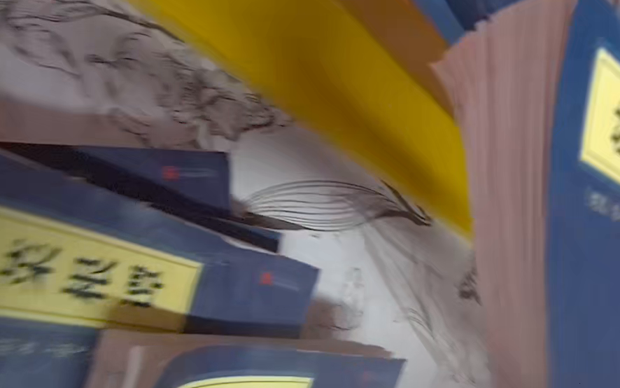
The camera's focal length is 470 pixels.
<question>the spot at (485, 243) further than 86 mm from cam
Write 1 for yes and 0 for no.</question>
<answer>1</answer>
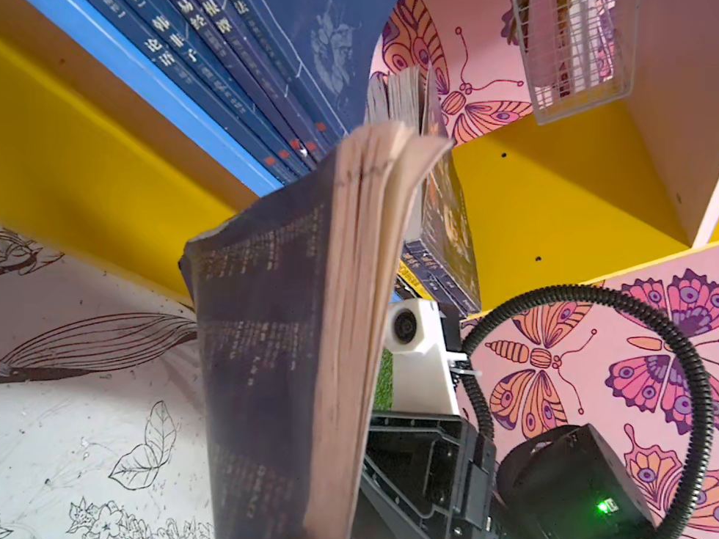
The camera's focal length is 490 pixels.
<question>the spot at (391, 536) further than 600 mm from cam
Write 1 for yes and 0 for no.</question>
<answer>0</answer>
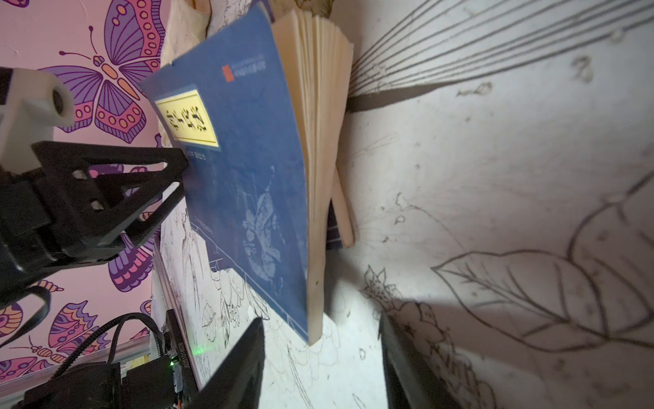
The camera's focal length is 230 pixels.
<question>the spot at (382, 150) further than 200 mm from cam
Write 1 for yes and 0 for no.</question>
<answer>0</answer>
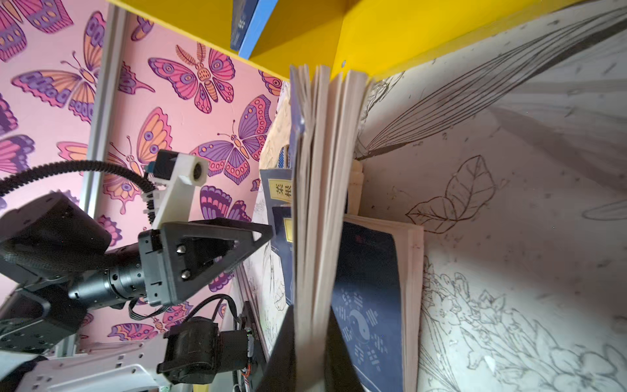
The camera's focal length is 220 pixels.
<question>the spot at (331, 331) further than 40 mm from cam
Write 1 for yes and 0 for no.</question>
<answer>1</answer>
